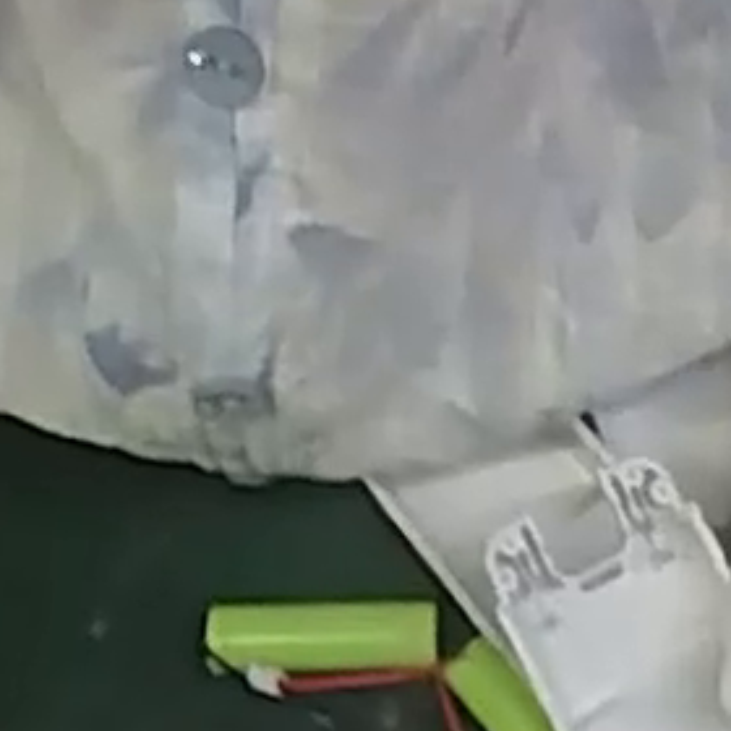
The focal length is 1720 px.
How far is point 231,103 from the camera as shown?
270 mm

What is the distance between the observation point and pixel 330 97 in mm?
261

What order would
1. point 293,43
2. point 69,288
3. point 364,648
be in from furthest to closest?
point 364,648 → point 69,288 → point 293,43

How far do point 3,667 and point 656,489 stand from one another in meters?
0.15

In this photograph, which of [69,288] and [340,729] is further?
[340,729]

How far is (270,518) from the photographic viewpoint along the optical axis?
1.299 feet

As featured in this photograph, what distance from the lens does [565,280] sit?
1.018 feet

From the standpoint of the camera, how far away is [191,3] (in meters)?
0.26

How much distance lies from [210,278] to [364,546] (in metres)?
0.12

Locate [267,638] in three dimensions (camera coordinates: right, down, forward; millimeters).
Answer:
(-20, 57, 378)

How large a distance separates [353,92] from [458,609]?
0.499 ft

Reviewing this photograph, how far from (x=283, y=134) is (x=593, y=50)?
2.21 inches

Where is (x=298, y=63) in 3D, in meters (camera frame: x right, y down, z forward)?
(-0.010, -0.046, 0.261)

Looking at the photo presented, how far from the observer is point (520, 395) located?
32.3 cm

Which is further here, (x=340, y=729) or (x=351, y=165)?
(x=340, y=729)

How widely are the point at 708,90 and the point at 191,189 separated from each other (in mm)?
88

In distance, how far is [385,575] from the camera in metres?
0.39

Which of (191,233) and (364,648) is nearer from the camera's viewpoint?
(191,233)

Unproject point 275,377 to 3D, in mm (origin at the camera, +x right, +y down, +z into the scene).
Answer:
(-16, 2, 306)

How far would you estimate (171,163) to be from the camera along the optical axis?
0.28 metres

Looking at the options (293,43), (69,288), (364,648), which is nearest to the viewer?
(293,43)

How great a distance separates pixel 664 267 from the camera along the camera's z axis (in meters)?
0.30

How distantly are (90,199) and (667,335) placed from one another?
0.338 feet
